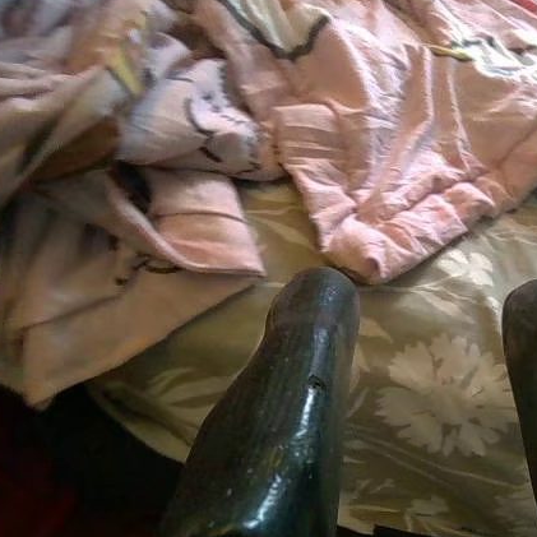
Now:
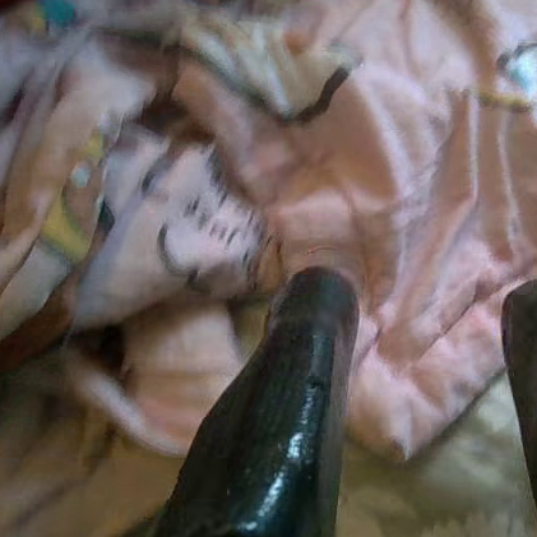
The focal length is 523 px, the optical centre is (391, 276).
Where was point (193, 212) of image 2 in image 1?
[208, 100]
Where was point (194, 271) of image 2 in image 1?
[212, 132]
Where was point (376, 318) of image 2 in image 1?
[354, 197]
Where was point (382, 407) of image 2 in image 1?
[360, 240]
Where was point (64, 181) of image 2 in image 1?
[123, 37]
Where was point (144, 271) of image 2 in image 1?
[176, 122]
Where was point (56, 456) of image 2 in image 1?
[94, 272]
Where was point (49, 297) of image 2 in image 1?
[110, 112]
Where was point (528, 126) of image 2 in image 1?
[472, 72]
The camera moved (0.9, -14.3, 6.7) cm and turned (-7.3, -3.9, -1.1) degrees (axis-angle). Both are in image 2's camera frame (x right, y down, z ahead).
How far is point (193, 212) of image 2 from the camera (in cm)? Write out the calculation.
Match in image 1: (208, 100)
Lens distortion: small
Without the rotation = (208, 100) rotated by (7.3, 3.9, 1.1) degrees = (243, 24)
Disparity in y = 24 - 212 = -188 px
Pixels from centre = 24 - 276 = -252 px
Depth = (focal length * move down - pixels from centre * move ahead) / disparity = (523 * (-14.3) - (-252) * 6.7) / (-188) = (-7478.9 - (-1688.4)) / (-188) = -5790.5 / (-188) = 30.8 cm
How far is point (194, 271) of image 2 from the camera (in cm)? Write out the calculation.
Match in image 1: (212, 132)
Lens distortion: small
Without the rotation = (212, 132) rotated by (7.3, 3.9, 1.1) degrees = (247, 58)
Disparity in y = 58 - 271 = -213 px
Pixels from centre = 58 - 276 = -218 px
Depth = (focal length * move down - pixels from centre * move ahead) / disparity = (523 * (-14.3) - (-218) * 6.7) / (-213) = (-7478.9 - (-1460.6)) / (-213) = -6018.3 / (-213) = 28.3 cm
